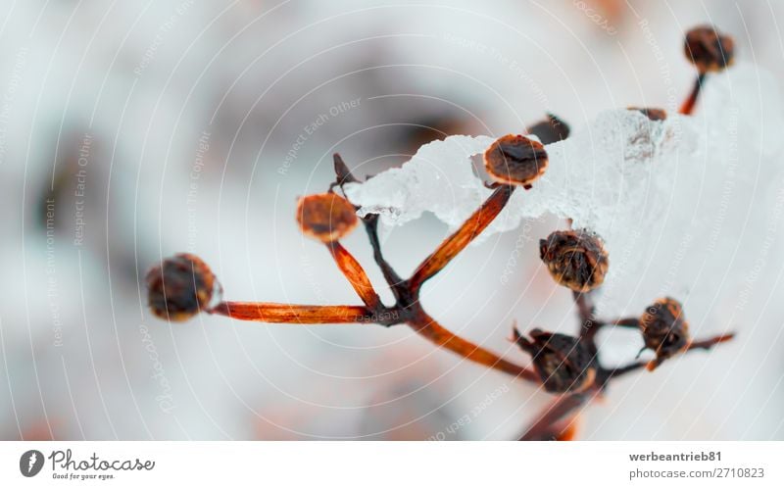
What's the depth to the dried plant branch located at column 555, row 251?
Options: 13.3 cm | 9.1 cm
9.1 cm
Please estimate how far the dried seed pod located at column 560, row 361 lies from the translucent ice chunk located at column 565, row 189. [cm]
2.0 cm
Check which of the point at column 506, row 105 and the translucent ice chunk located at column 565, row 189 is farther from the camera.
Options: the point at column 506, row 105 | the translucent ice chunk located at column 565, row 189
the point at column 506, row 105
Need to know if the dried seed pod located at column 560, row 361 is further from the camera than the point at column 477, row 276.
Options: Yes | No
No
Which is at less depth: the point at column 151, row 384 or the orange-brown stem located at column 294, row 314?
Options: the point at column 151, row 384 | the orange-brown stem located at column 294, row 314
the orange-brown stem located at column 294, row 314
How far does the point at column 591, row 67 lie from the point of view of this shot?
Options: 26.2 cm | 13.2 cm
13.2 cm
